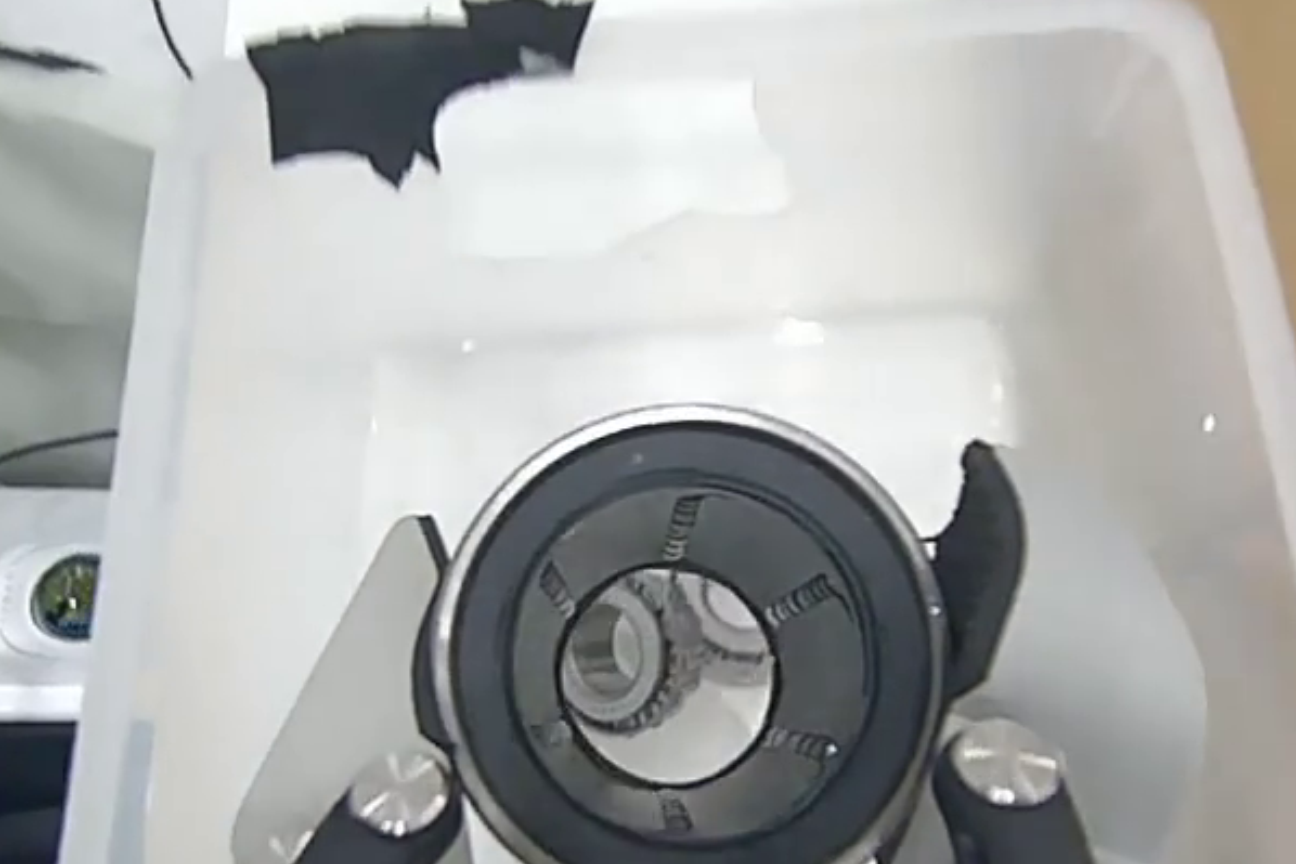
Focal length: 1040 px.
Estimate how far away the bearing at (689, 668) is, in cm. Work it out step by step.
True span ≈ 4.9 cm
Edge pixels: (525, 863), (857, 471)
Apparent span = √((857 − 525)² + (863 − 471)²) = 514 px
Depth = focal length × true span ÷ apparent span = 1040 × 4.9 ÷ 514 = 9.9 cm
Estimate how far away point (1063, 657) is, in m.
0.090
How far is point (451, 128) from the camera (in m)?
0.211
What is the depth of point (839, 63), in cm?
19.7
